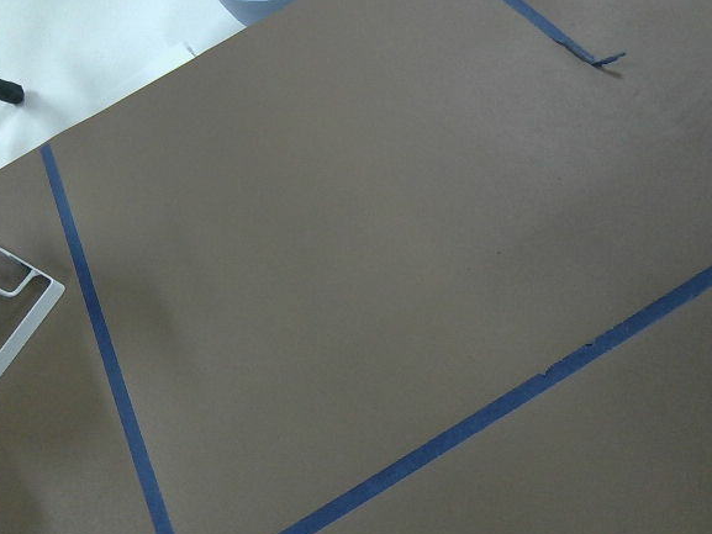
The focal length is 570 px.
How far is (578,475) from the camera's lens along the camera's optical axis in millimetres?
300

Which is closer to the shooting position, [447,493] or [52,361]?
[447,493]

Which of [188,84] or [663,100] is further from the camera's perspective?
[188,84]

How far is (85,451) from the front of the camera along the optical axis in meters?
0.369

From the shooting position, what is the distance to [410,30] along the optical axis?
18.61 inches

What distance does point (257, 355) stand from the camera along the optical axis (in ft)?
1.223

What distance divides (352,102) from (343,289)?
0.526 feet

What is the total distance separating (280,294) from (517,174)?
0.180m

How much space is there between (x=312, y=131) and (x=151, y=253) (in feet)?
0.505

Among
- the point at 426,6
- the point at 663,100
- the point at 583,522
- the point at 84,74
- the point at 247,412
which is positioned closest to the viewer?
the point at 583,522

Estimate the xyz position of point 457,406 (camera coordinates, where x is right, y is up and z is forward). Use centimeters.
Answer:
(5.8, -8.0, 33.0)

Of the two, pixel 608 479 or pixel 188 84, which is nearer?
pixel 608 479

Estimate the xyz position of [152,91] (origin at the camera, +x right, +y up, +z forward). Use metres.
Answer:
(-0.180, 0.155, 0.509)

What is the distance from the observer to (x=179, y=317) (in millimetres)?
399

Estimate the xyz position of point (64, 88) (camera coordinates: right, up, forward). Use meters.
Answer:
(-0.358, 0.220, 0.706)

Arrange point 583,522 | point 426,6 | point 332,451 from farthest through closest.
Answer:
point 426,6 → point 332,451 → point 583,522

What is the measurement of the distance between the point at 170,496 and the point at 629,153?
362 mm

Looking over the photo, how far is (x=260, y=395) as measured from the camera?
0.360 meters

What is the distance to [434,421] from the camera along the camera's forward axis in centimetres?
32.9

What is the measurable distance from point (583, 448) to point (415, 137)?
0.781ft

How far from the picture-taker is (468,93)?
42.9 cm

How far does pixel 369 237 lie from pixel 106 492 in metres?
0.232

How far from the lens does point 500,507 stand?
11.88 inches
